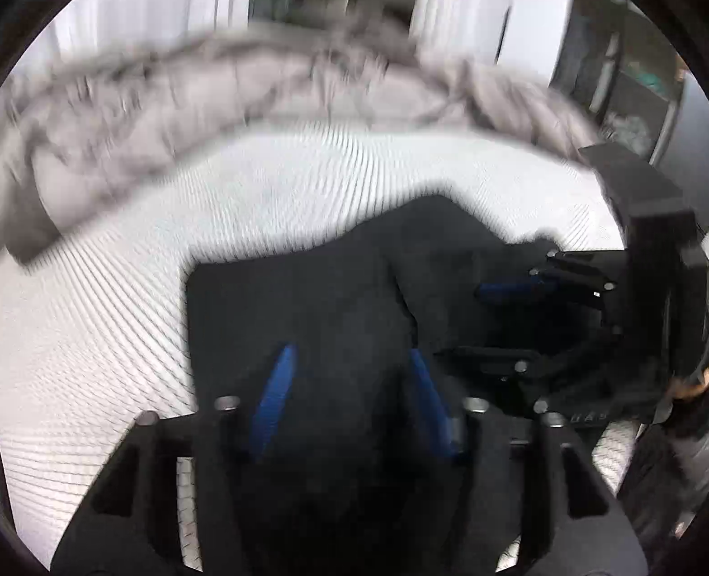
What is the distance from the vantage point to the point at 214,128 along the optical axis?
351 millimetres

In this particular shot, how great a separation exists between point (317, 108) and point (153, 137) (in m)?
0.285

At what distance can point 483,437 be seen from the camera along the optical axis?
0.213ft

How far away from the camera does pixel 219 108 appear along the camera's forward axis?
350mm

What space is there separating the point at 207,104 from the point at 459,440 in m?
0.512

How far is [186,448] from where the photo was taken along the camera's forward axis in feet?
0.211

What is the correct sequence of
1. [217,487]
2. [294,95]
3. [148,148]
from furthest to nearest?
[294,95], [148,148], [217,487]

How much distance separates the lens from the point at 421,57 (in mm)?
517

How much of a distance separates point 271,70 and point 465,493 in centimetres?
57.7

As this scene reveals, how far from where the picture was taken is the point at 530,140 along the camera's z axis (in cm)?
53.2

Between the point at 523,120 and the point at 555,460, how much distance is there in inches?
28.39

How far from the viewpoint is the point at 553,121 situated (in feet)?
1.551

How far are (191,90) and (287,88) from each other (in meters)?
0.176

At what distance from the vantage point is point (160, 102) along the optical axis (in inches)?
12.25

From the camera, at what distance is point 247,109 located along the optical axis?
37.5 centimetres

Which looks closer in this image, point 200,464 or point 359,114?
point 200,464

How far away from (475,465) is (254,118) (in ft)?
1.669

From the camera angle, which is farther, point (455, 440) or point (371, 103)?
point (371, 103)

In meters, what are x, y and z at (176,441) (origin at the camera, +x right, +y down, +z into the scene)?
(-0.055, 0.048, 0.064)

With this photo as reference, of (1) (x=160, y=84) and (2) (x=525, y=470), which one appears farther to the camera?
(1) (x=160, y=84)

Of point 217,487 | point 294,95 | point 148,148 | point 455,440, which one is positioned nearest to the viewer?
point 217,487

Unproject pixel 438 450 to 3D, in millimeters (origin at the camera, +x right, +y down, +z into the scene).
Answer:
(25, 48, 71)

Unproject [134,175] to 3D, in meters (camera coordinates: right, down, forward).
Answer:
(-0.307, -0.155, 0.280)
